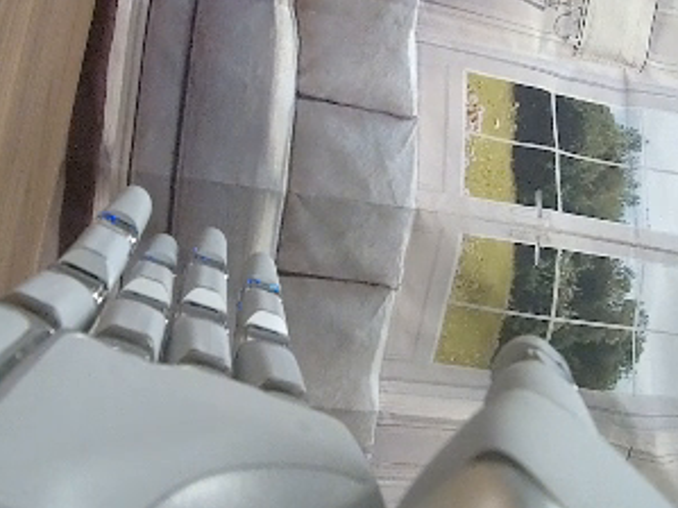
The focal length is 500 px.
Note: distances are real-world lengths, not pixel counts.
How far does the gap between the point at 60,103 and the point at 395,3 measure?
0.396 m

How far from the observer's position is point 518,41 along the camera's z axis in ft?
2.171

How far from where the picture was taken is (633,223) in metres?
0.672

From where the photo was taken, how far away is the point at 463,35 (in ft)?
2.101

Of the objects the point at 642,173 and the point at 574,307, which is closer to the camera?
the point at 574,307

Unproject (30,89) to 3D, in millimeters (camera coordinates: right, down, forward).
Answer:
(-249, -122, 384)

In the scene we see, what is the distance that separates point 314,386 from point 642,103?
555 millimetres

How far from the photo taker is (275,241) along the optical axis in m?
0.562

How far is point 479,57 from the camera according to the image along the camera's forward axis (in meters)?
0.643

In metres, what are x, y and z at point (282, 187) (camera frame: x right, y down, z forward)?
(-0.065, -0.069, 0.552)

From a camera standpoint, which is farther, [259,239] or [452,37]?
[452,37]

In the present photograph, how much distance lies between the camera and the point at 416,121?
59.9 centimetres

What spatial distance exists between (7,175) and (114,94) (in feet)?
0.574

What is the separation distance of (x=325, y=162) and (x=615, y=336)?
0.413m

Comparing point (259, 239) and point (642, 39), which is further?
point (642, 39)

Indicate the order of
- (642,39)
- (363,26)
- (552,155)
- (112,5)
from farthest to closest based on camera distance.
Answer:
(642,39) > (552,155) > (363,26) > (112,5)

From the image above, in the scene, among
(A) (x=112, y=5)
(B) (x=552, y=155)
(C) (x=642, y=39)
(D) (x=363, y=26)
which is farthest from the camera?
(C) (x=642, y=39)

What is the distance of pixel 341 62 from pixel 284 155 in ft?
0.410

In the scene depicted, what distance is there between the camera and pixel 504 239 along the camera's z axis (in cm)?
61.1

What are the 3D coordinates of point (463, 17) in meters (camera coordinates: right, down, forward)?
(0.152, -0.273, 0.641)

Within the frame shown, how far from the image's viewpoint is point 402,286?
1.971ft

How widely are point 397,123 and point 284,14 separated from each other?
17.3cm

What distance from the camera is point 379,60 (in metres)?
0.599
